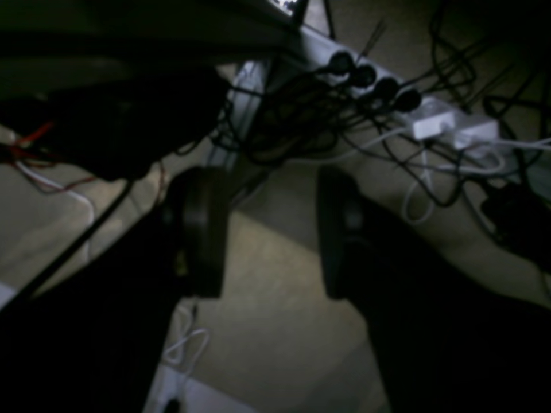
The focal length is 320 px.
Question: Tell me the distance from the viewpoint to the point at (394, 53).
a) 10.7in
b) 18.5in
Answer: b

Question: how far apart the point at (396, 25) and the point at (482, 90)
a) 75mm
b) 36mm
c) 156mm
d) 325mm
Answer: c

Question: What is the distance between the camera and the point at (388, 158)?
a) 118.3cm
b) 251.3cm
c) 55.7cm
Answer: c

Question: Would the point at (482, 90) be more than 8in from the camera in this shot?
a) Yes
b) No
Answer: a

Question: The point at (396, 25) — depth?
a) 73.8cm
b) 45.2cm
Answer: b

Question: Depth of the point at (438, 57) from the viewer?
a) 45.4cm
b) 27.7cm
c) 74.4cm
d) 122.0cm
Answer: a

